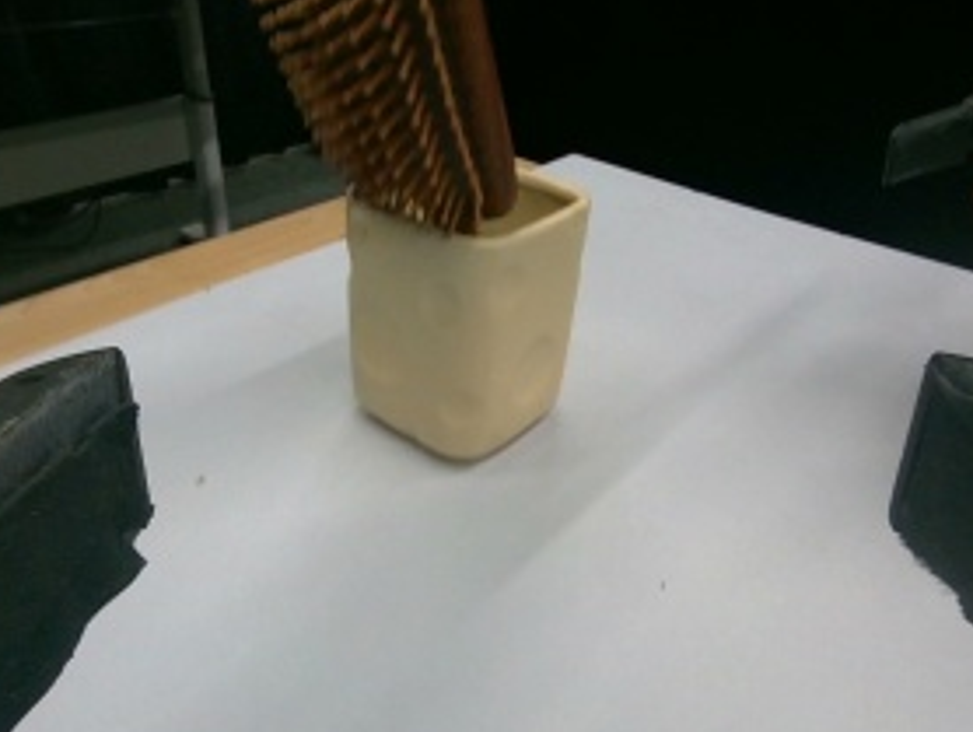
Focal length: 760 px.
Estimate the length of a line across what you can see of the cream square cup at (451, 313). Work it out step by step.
Actual size: about 9.6 cm
Opposite edges: (351, 313), (572, 313)
Apparent size = 572 - 351 = 221 px
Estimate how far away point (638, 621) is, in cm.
28.1
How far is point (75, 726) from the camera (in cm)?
23.3
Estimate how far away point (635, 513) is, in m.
0.328
